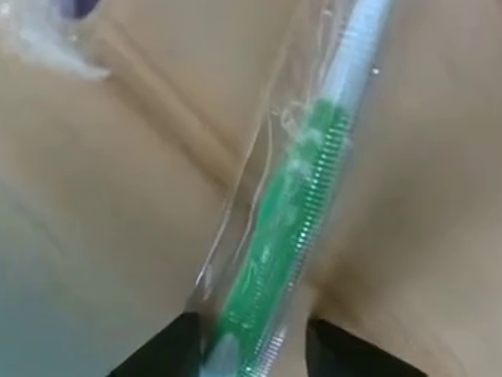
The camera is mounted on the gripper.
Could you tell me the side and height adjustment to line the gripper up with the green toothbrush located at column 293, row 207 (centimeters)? right: 0.5 cm, up: 3.3 cm
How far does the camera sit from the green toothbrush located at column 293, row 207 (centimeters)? approximately 8.8 cm
